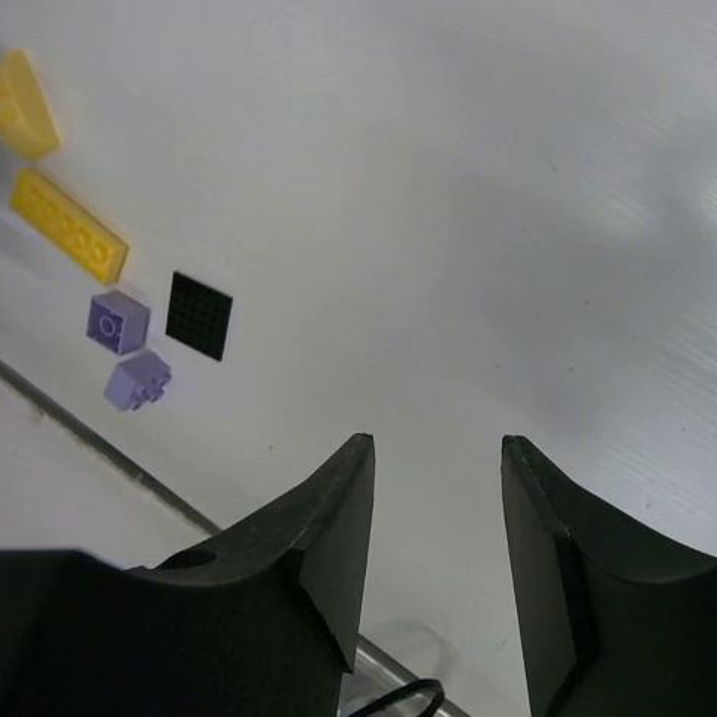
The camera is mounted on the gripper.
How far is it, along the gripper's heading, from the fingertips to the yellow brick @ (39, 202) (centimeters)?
27.2 cm

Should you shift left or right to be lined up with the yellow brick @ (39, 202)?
left

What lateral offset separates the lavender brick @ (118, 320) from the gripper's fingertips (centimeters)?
22.0 cm left

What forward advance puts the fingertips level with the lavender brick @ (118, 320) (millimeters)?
207 mm

